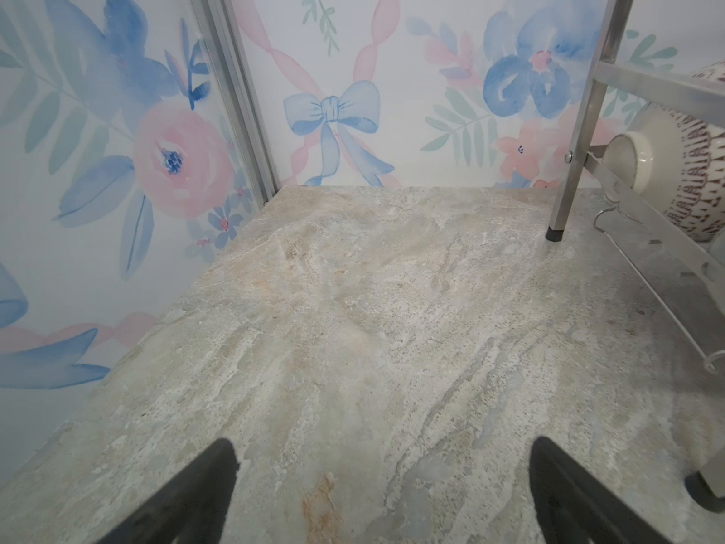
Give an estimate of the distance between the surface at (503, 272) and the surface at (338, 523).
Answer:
~22.7 cm.
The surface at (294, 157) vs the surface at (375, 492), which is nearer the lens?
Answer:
The surface at (375, 492).
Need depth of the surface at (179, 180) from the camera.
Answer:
~37.8 cm.
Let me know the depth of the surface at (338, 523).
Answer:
~15.4 cm.
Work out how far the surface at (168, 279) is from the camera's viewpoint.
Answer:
~36.4 cm.
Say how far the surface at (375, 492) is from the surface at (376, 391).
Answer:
~5.6 cm.
